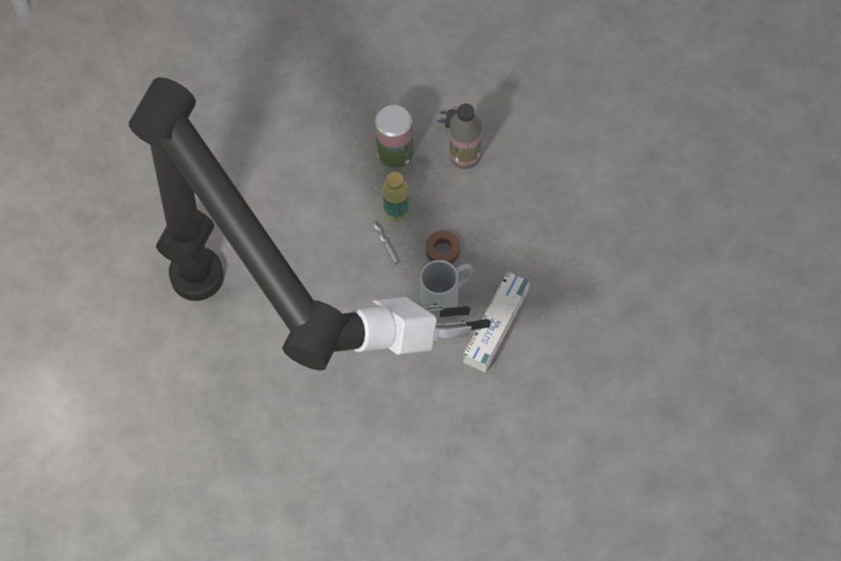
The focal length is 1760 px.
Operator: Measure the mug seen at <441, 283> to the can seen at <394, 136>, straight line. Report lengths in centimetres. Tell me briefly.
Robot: It's about 27 centimeters.
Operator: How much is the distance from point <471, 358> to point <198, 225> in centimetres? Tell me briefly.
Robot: Best guess: 52 centimeters.
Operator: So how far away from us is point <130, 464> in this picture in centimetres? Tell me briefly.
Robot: Close to 299 centimeters.
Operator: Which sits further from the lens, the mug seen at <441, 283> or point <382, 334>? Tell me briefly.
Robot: The more distant is the mug seen at <441, 283>.
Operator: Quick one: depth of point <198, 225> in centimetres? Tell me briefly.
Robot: Roughly 294 centimeters.
